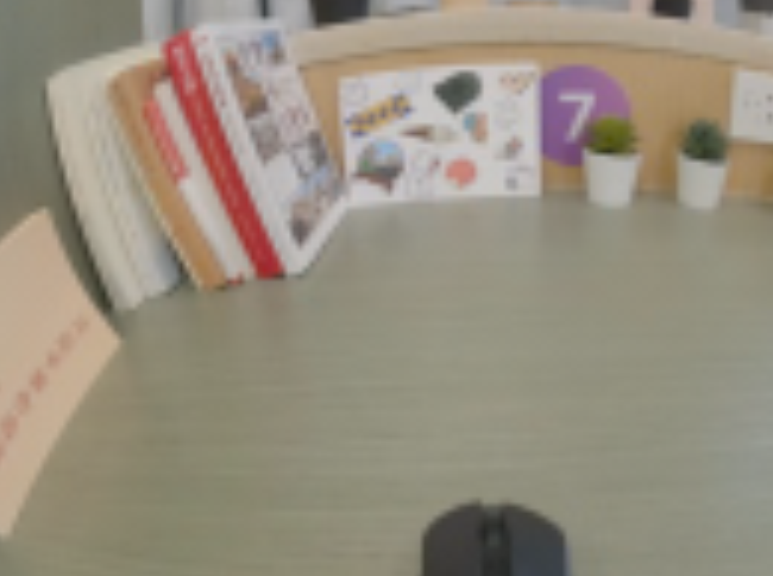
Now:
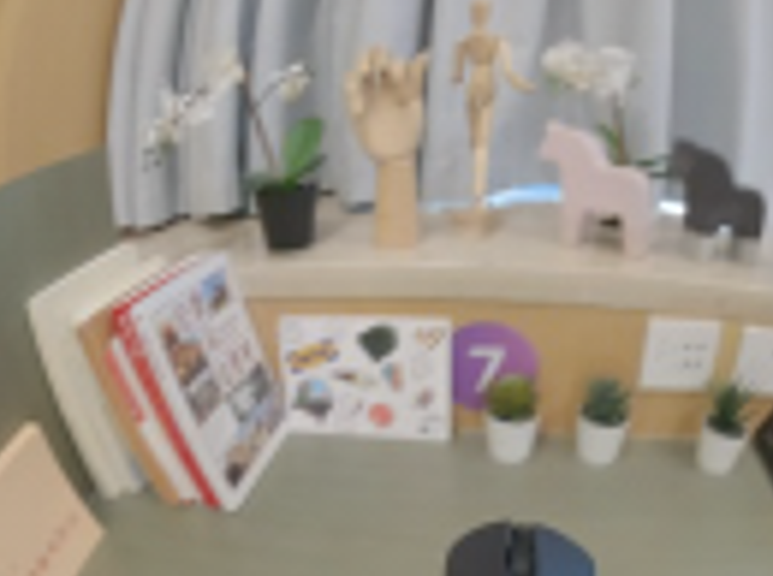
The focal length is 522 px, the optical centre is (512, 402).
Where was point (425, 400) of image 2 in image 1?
[512, 150]
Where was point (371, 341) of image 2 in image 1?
[449, 92]
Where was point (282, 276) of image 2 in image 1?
[343, 37]
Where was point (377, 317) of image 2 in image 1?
[456, 66]
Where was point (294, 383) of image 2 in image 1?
[356, 150]
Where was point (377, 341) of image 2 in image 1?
[456, 91]
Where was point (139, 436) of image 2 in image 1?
[180, 200]
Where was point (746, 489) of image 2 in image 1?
out of view
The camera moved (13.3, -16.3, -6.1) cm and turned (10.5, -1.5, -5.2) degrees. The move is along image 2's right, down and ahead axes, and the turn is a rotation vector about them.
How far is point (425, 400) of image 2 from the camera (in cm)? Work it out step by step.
In image 1: (512, 150)
Lens distortion: too large to triangulate
Depth ≈ 59.7 cm
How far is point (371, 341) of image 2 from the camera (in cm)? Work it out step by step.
In image 1: (449, 92)
Lens distortion: too large to triangulate
Depth ≈ 57.1 cm
